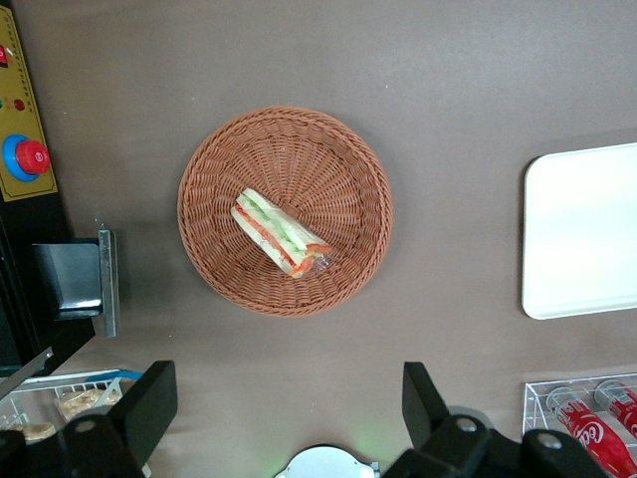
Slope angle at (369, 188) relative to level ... 63°
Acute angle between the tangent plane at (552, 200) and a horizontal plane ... 0°
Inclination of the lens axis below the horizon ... 73°
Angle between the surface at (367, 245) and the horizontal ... 63°
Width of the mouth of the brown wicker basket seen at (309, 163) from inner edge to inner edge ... 27.4 centimetres
